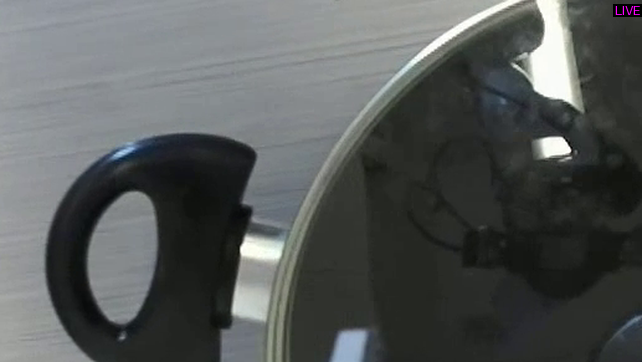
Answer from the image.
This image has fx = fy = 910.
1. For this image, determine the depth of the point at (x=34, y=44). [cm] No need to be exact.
39 centimetres
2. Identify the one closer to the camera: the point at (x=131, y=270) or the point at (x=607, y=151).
The point at (x=607, y=151)
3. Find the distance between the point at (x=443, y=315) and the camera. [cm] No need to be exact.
29 centimetres
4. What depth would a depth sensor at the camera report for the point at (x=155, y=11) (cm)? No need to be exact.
39 centimetres
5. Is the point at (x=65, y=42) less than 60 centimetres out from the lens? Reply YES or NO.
YES
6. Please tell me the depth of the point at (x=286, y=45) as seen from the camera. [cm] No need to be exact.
38 centimetres
